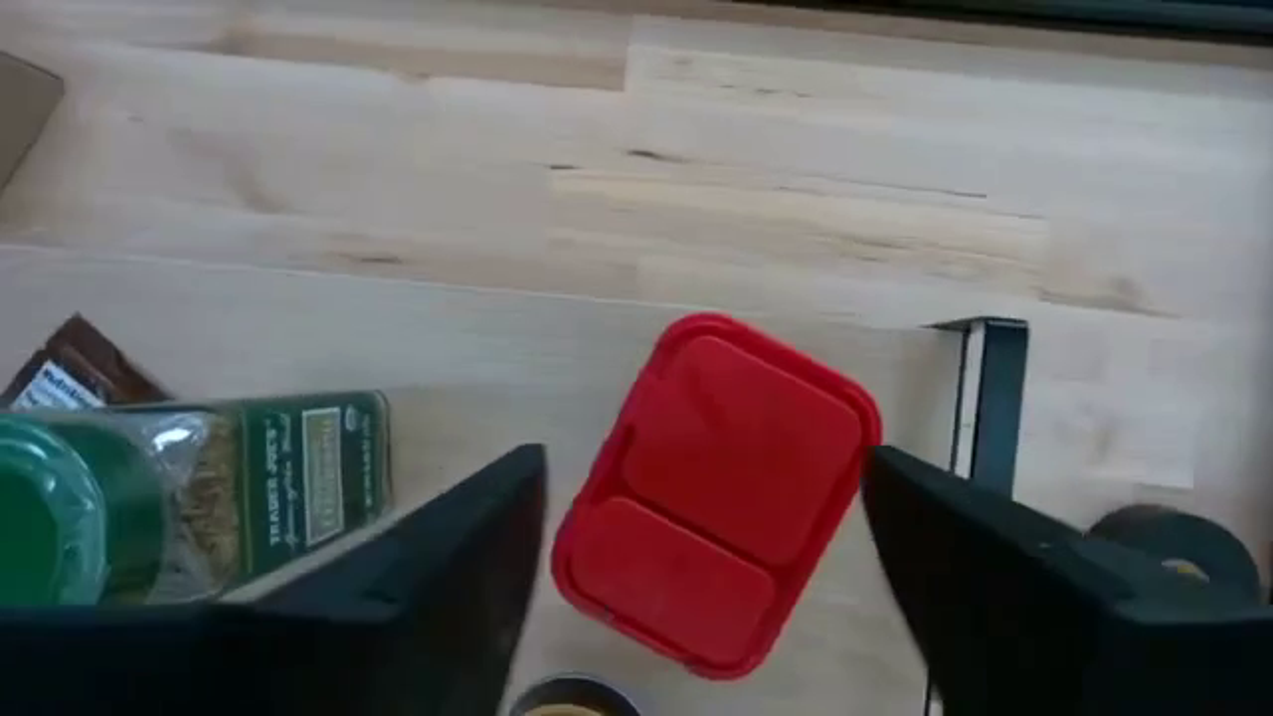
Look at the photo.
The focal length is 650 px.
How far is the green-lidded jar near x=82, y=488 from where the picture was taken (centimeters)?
Estimated at 10.9 centimeters.
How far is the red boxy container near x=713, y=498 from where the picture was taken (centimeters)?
Estimated at 12.6 centimeters.
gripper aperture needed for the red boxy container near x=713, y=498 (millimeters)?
I'd say 47 millimeters.
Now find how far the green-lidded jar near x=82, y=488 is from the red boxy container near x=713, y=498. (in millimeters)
Around 111 millimeters, point to point.
